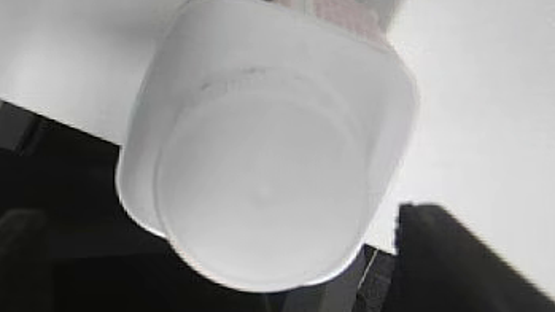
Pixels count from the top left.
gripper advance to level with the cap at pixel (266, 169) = 2.3 cm
